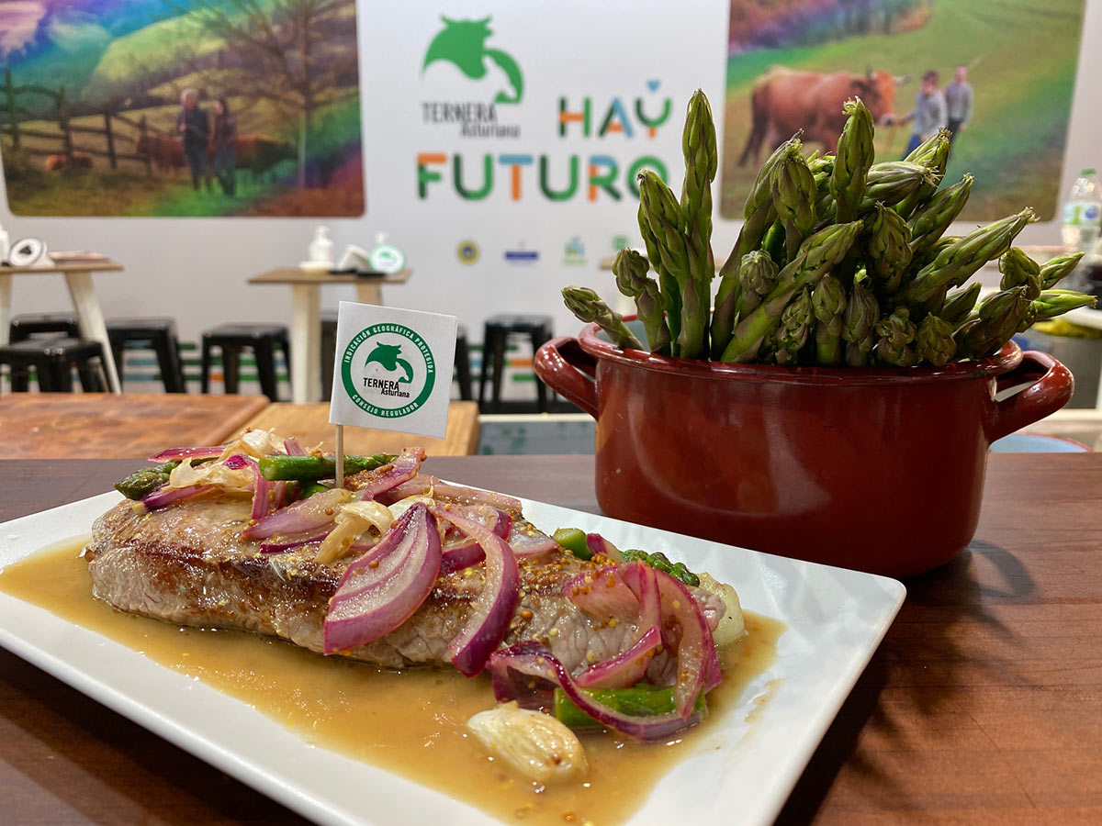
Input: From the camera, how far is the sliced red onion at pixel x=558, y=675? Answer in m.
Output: 0.322 m
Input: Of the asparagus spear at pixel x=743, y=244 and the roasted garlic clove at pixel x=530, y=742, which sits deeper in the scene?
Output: the asparagus spear
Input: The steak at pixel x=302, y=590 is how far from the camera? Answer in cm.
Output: 35.5 cm
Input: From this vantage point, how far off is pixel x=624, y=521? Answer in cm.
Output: 42.5 cm
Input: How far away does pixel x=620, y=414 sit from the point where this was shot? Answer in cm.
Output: 41.3 cm
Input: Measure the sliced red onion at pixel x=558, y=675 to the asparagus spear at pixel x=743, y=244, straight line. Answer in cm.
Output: 17.3 cm
